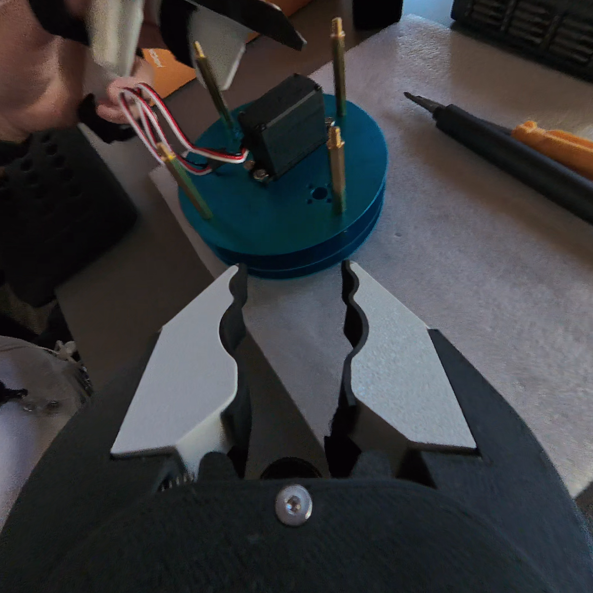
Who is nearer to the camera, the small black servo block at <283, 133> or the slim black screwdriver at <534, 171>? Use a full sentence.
The nearer to the camera, of the small black servo block at <283, 133> and the slim black screwdriver at <534, 171>, is the small black servo block.

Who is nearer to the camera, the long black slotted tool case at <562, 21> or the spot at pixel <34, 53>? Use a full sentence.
The nearer to the camera, of the long black slotted tool case at <562, 21> and the spot at pixel <34, 53>, is the spot at pixel <34, 53>.

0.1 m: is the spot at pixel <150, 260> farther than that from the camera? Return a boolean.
true

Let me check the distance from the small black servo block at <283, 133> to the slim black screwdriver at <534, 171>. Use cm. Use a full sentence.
The slim black screwdriver at <534, 171> lies at a distance from the small black servo block at <283, 133> of about 14.5 cm.

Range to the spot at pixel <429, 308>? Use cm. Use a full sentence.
The spot at pixel <429, 308> appears at a camera distance of 16.5 cm.

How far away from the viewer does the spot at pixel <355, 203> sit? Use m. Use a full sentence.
From the viewpoint of this photo, the spot at pixel <355, 203> is 0.154 m away.

